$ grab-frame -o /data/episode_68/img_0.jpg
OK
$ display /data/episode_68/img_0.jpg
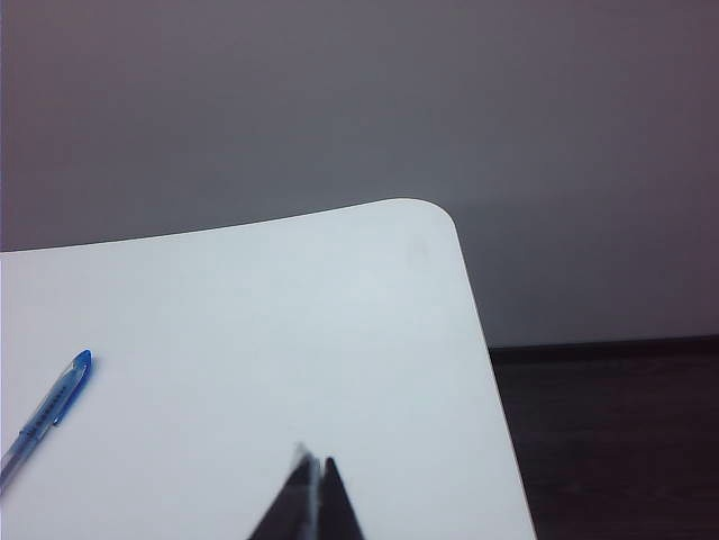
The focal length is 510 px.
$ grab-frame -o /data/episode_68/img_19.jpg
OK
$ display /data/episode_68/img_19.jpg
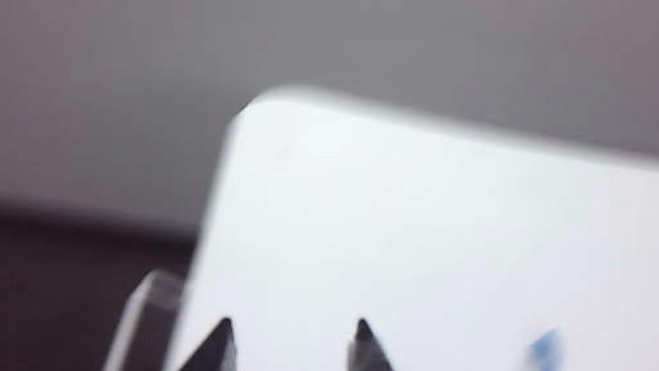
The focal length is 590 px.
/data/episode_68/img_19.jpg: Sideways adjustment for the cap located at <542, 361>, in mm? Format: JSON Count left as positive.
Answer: {"left_mm": -112}
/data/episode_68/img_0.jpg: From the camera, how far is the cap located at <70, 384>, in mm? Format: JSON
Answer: {"result_mm": 342}
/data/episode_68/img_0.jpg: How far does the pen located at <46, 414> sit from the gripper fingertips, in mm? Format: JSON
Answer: {"result_mm": 306}
